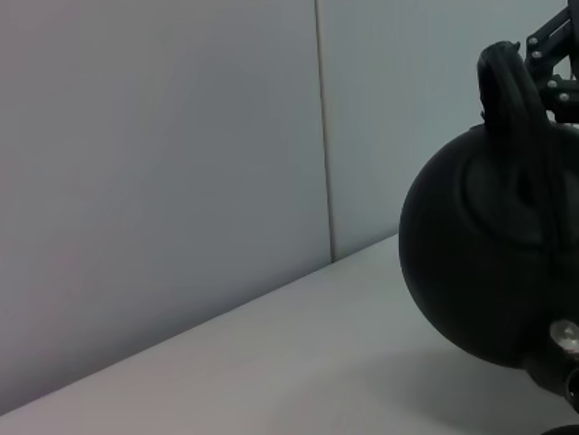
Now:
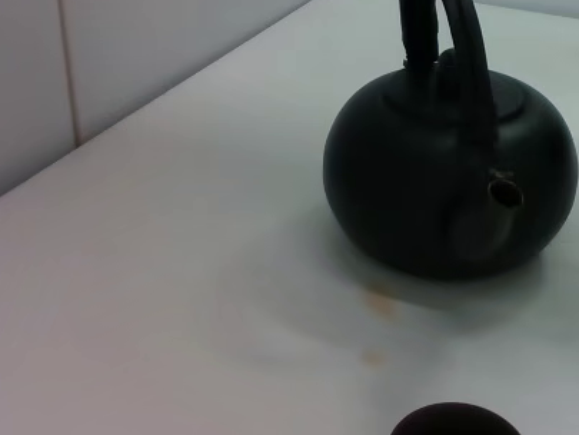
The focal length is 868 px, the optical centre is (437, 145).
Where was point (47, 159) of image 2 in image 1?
[309, 271]
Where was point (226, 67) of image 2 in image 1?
hidden
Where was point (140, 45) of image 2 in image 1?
[388, 186]
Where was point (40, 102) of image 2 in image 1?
[306, 222]
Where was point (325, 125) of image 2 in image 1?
hidden
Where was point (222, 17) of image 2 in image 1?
hidden
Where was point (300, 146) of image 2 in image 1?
hidden
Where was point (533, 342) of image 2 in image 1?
out of view
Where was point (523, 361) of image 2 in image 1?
out of view
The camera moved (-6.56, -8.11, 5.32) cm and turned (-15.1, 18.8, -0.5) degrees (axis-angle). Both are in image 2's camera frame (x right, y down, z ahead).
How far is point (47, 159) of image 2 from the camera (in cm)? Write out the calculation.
In image 1: (309, 271)
Lens distortion: small
Without the rotation = (309, 271) rotated by (15.1, -18.8, 0.5) degrees = (-10, 37)
Disparity in y = 37 - 159 = -122 px
Pixels from centre = 37 - 145 = -108 px
Depth = (focal length * move down - pixels from centre * move ahead) / disparity = (868 * (-8.11) - (-108) * 5.32) / (-122) = (-7039.48 - (-574.56)) / (-122) = -6464.92 / (-122) = 53.0 cm
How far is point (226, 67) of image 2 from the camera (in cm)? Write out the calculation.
In image 1: hidden, so can't triangulate
Depth by eye ~ 67.6 cm
